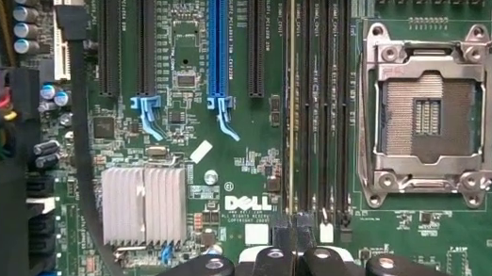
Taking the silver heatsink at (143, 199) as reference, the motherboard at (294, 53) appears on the right side in the photo.
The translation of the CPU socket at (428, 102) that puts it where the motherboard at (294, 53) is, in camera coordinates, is 7.4 centimeters left, 2.7 centimeters up and 0.0 centimeters back.
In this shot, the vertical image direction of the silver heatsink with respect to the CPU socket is down.
